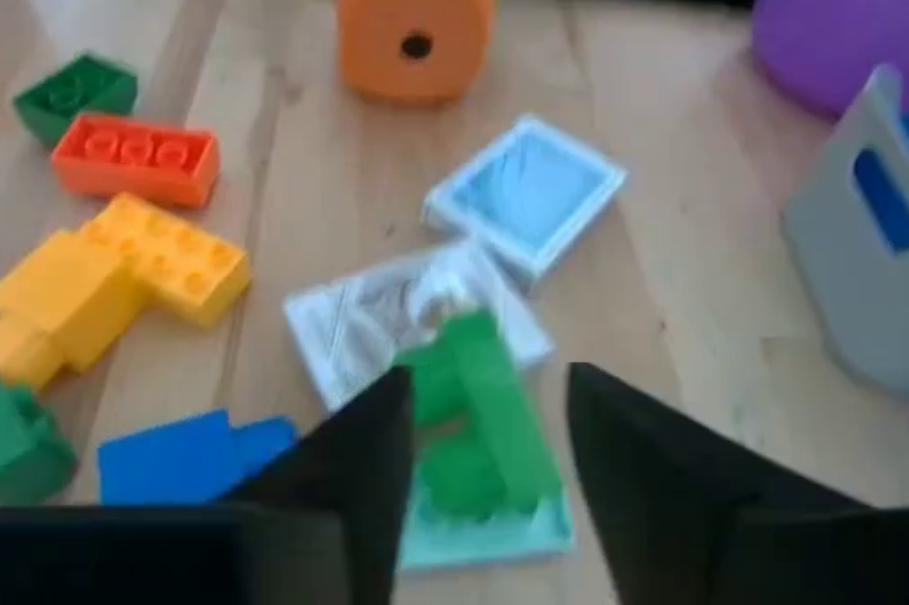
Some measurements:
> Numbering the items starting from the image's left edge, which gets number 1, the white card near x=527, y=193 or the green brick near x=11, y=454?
the green brick
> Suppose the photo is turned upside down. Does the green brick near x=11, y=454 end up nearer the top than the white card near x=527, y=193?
yes
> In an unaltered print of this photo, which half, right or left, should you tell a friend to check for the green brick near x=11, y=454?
left
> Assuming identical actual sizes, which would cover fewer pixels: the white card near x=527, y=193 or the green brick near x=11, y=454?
the white card
